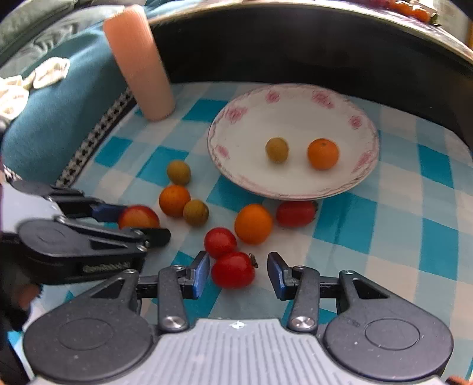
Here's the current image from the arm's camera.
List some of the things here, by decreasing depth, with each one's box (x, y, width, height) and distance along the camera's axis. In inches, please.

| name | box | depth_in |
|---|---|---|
| white floral plate | [208, 84, 171, 116] | 10.0 |
| green olive | [166, 160, 25, 26] | 9.1 |
| green olive | [265, 137, 24, 26] | 8.3 |
| orange tomato | [159, 185, 32, 33] | 8.2 |
| orange tomato | [307, 138, 32, 32] | 7.8 |
| peach cylindrical bottle | [103, 4, 72, 117] | 7.4 |
| orange tomato | [234, 204, 39, 41] | 7.0 |

